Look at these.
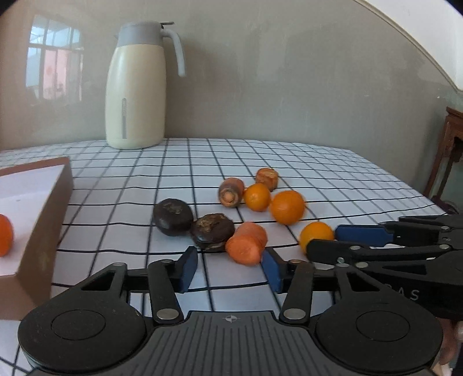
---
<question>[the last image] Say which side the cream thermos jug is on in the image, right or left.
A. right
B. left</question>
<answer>B</answer>
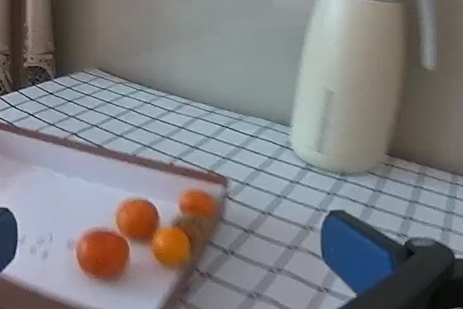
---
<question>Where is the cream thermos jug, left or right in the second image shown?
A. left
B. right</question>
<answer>B</answer>
